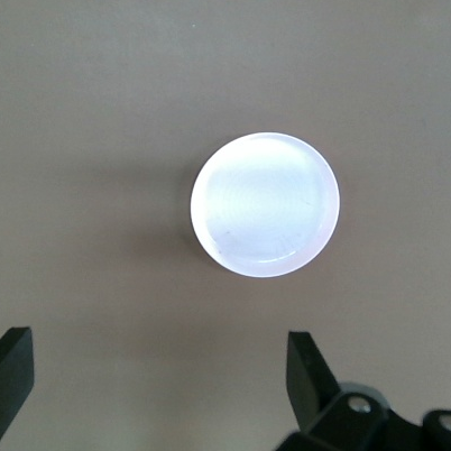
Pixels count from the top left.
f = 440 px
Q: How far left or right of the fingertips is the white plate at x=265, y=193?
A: Probably 10.7 centimeters right.
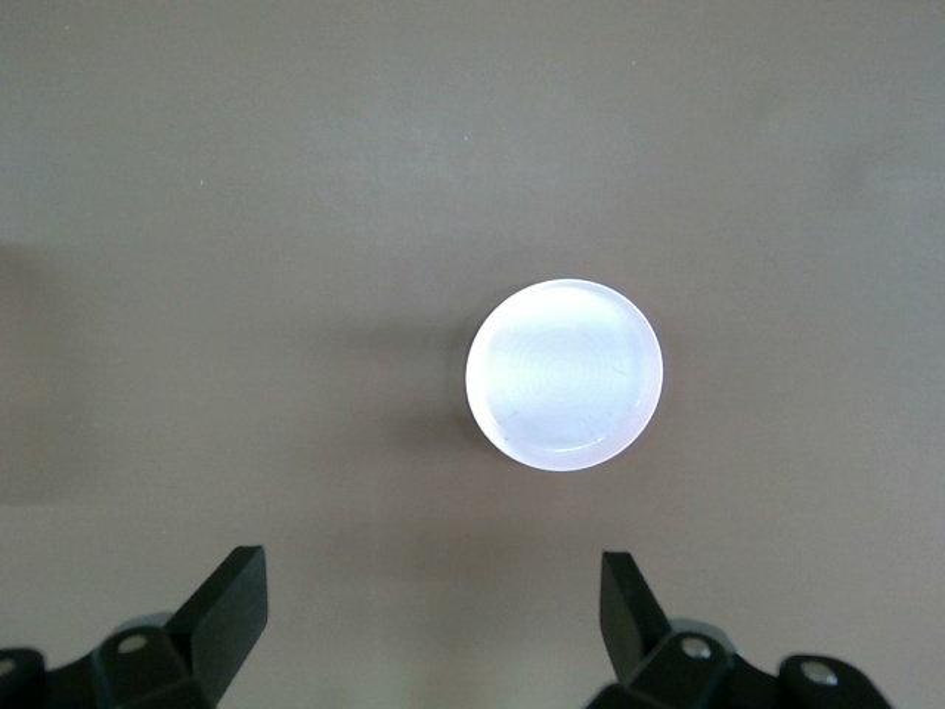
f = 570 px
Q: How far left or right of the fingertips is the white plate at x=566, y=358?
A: Probably 10.1 centimeters right.
